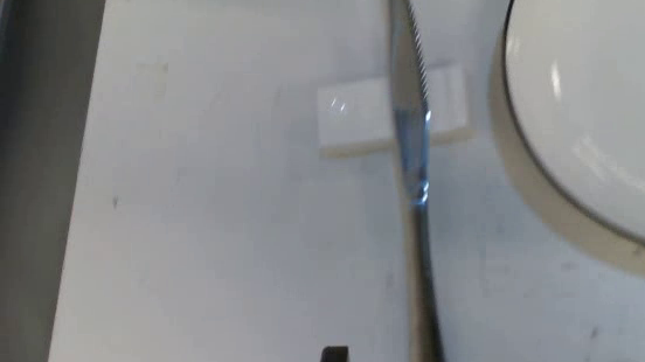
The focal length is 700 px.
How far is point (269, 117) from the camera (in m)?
0.37
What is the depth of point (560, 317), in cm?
31.8
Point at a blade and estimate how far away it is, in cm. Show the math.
Location: (411, 112)
Edge pixels: (391, 84), (425, 80)
Apparent size = √((425 − 391)² + (84 − 80)²) = 34 px
Actual size ≈ 1.7 cm
Depth = focal length × actual size ÷ apparent size = 700 × 1.7 ÷ 34 = 35.0 cm
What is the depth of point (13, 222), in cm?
45.1
